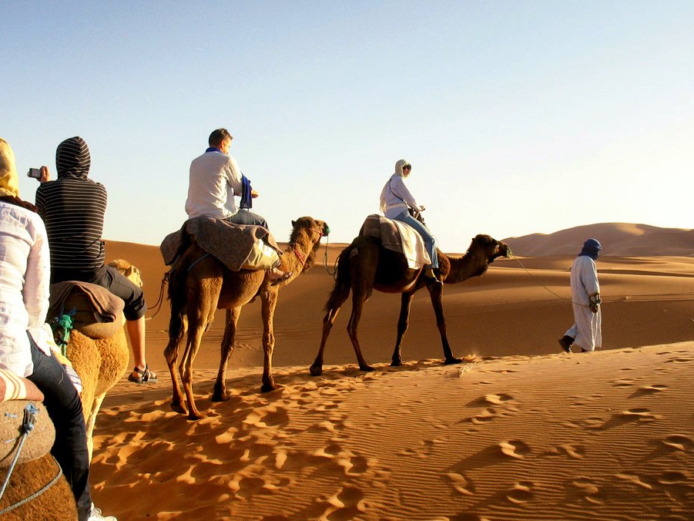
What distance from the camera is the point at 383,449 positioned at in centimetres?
574

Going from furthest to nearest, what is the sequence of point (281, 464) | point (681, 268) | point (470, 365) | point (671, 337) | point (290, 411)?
point (681, 268) → point (671, 337) → point (470, 365) → point (290, 411) → point (281, 464)

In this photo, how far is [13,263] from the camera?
2.87 meters

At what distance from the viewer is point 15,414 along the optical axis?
9.07 feet

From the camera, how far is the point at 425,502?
4750mm

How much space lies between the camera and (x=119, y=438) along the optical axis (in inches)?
286

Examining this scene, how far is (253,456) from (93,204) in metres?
2.76

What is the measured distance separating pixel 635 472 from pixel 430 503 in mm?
1434

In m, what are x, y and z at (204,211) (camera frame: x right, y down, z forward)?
(-1.65, -0.57, 7.52)

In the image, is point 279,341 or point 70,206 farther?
point 279,341

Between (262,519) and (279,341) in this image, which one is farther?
(279,341)

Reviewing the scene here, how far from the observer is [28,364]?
9.64 feet

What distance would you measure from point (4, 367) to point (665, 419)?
187 inches

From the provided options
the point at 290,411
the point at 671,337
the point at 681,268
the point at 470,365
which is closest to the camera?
the point at 290,411

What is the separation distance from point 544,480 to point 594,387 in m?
2.01

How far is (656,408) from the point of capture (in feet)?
17.9

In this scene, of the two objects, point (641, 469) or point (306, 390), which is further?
point (306, 390)

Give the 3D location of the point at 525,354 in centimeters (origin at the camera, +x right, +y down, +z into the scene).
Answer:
(448, 235, 1639)

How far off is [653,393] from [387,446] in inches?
95.6

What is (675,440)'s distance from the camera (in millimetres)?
4827

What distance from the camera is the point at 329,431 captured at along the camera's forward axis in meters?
6.42

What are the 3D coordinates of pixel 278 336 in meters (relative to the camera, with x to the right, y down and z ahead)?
(-2.02, 2.24, 19.13)

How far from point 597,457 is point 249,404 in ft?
14.4
